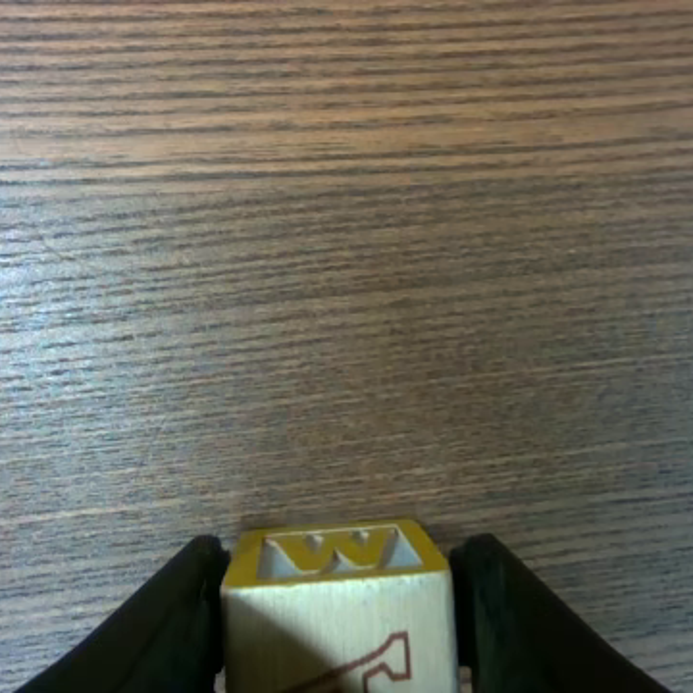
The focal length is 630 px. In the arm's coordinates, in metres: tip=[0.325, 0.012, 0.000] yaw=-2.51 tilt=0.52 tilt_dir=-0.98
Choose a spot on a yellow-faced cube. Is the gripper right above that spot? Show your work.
Yellow-faced cube: at (337, 588)
Spot straight below the gripper: (343, 569)
Error right in the image ≈ -0.001 m
Error up in the image ≈ 0.002 m
Image right, in the arm's axes = (cos(yaw), sin(yaw)) = (cos(-2.51), sin(-2.51)) = (-0.807, -0.590)
Image up, in the arm's axes = (-sin(yaw), cos(yaw)) = (0.590, -0.807)
Move = error right × image right + error up × image up = -0.001 × (-0.807, -0.590) + 0.002 × (0.590, -0.807) = (0.002, -0.001) m
Target = tip + move = (0.325, 0.012) + (0.002, -0.001) = (0.327, 0.011) m
Distance to move = √(0.002² + (-0.001)²) = 0.002 m
Lined up (within 0.02 m)? 0.002 < 0.02, so yes
